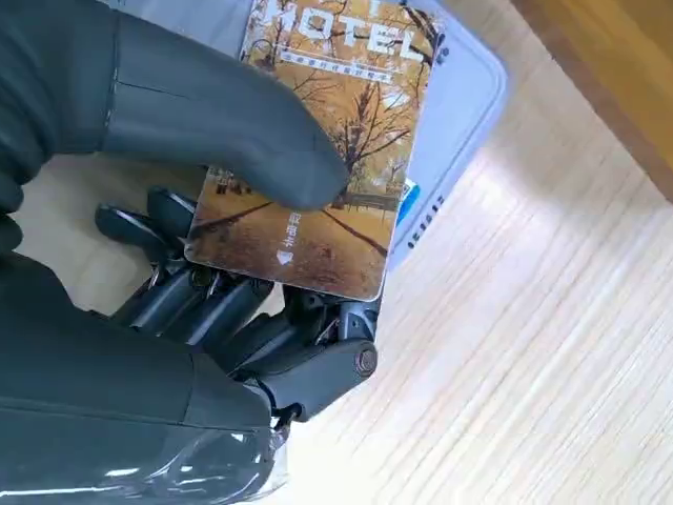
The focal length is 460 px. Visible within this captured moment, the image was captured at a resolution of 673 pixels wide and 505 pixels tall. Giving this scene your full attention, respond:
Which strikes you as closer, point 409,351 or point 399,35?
point 399,35

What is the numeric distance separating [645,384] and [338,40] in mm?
212

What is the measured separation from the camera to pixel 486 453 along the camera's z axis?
0.666 feet

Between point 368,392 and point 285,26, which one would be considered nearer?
point 285,26

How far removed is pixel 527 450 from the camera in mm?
207

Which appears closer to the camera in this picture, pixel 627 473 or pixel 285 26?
pixel 285 26

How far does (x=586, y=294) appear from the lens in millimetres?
205

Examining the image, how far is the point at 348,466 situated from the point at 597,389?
12.2 cm

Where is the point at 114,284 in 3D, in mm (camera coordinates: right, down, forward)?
(-86, 12, 176)

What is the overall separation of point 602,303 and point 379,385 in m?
0.110

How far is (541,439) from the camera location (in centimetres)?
20.8

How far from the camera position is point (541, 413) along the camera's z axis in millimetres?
207

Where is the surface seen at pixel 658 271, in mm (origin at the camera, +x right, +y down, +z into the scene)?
(151, 9, 212)

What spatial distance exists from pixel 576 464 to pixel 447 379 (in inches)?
3.21

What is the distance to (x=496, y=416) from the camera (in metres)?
0.202

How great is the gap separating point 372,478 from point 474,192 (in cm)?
13.0

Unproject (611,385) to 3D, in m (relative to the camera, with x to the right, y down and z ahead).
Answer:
(0.130, 0.063, 0.212)

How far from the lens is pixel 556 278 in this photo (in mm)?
202

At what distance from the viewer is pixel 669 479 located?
0.738ft

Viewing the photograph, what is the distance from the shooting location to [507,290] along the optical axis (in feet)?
0.648
